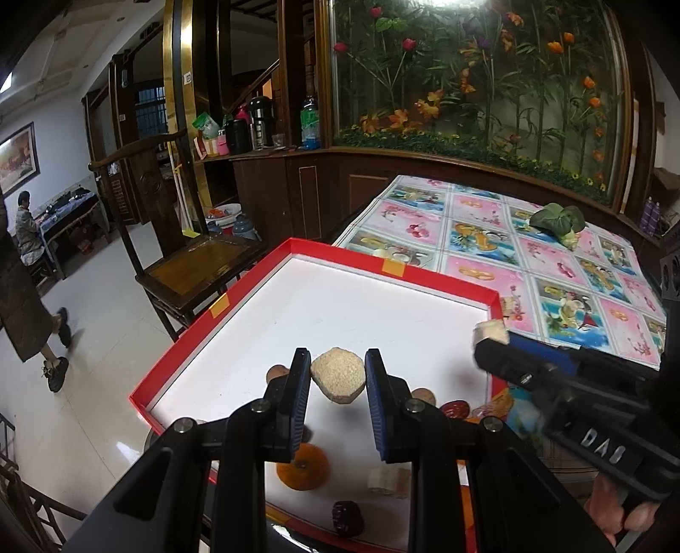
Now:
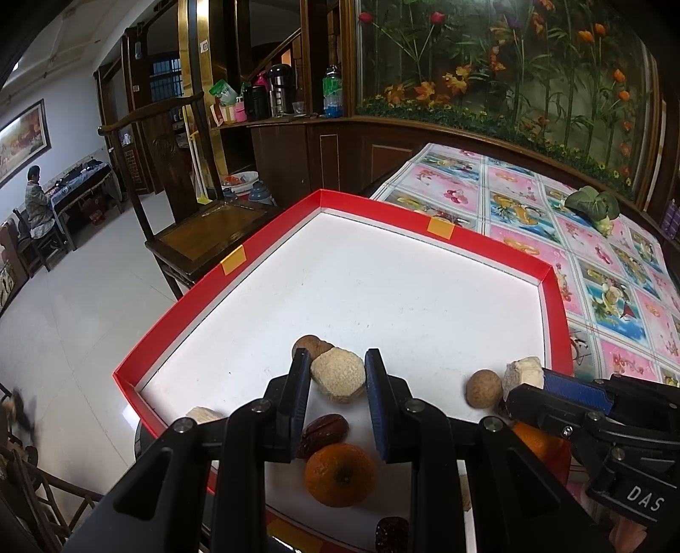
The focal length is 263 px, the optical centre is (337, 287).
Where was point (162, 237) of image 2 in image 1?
[152, 272]
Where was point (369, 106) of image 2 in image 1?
[346, 137]
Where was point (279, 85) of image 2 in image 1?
[259, 118]
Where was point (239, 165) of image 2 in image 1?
[222, 197]
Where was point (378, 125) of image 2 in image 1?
[355, 155]
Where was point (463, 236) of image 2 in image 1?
[414, 273]
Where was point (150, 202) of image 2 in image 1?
[137, 233]
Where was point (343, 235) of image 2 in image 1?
[310, 278]
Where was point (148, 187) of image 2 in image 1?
[134, 218]
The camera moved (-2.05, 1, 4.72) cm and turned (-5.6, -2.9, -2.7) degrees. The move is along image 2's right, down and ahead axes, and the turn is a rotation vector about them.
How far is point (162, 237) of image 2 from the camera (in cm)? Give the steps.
Match in image 1: (152, 272)
Lens distortion: too large to triangulate
Depth: about 82.0 cm
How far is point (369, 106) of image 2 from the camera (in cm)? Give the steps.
Match in image 1: (346, 137)
Lens distortion: too large to triangulate
Depth: about 119.3 cm
